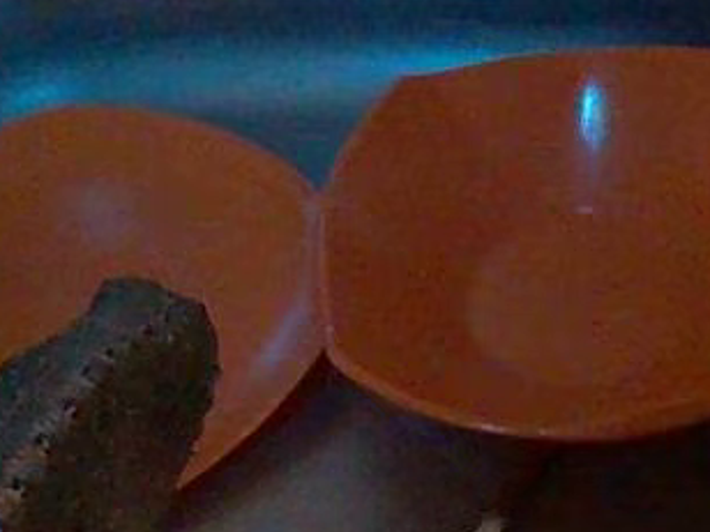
is the surface at (127, 93) behind the surface at (665, 210) depth-wise
Write 1 for yes and 0 for no.

1

At what distance from the camera does the surface at (621, 344) appear in mm? Use a full sentence.

The image puts the surface at (621, 344) at a depth of 321 mm.

Is the distance from the camera to the surface at (171, 302) greater than the distance to the surface at (61, 56)? Write 1 for yes and 0 for no.

0

How far are the surface at (61, 56) and the surface at (171, 302) from each other in mm? Use a full sentence.

The real-world distance between the surface at (61, 56) and the surface at (171, 302) is approximately 415 mm.

what is distance of the surface at (637, 291) to the camera
Use mm. Use a full sentence.

From where the picture was taken, the surface at (637, 291) is about 330 mm away.

distance from camera to the surface at (651, 208) in mm? Use a full sentence.

Looking through the camera, the surface at (651, 208) is about 339 mm away.

Let me check the distance from the surface at (665, 210) to the surface at (127, 93). Use mm. Use a full sentence.

From the surface at (665, 210) to the surface at (127, 93) it is 273 mm.

How much distance lies between the surface at (637, 291) and the surface at (621, 344), point to point in mm? Use a full sentence.

Measured in 3D, the distance from the surface at (637, 291) to the surface at (621, 344) is 22 mm.

